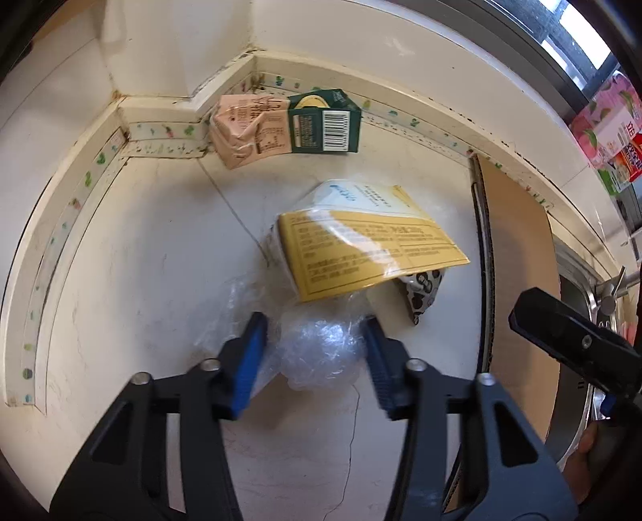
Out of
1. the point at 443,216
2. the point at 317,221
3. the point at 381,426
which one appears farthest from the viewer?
the point at 443,216

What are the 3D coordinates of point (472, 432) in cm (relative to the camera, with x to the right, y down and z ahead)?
(4.9, 5.6, 5.0)

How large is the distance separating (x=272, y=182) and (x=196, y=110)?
0.273 ft

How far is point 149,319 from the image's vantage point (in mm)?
119

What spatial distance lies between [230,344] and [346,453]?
3.78 inches

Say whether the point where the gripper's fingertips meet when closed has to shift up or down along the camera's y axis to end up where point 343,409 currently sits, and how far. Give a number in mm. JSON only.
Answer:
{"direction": "down", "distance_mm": 53}

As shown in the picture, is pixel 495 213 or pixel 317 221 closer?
pixel 317 221

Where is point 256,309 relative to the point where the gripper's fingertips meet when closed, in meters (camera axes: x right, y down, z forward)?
(-0.032, -0.004, 0.000)

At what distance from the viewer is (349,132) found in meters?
0.171

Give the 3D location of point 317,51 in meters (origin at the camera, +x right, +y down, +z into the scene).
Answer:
(0.002, -0.210, 0.196)

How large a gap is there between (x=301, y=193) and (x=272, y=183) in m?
0.022

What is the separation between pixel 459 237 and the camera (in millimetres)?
177

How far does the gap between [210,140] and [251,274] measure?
0.370 ft

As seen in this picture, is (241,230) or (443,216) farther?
(443,216)

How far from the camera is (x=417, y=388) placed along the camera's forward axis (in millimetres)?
67

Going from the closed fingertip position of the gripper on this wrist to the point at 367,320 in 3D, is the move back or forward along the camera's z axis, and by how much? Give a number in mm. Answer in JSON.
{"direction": "back", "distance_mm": 21}

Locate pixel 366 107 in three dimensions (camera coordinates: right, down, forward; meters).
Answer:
(0.050, -0.146, 0.214)

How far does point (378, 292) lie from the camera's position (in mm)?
147

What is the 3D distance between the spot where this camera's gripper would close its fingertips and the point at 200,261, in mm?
75

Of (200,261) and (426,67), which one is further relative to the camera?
(426,67)

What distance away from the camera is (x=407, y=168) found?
19.3 centimetres

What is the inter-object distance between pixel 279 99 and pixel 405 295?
16.5cm

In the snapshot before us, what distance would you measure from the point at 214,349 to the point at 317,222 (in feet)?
0.291

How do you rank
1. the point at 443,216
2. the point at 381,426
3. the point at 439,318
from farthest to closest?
the point at 443,216, the point at 439,318, the point at 381,426

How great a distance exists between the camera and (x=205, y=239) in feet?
0.468

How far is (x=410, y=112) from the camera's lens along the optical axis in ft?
0.698

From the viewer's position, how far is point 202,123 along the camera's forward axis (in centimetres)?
15.7
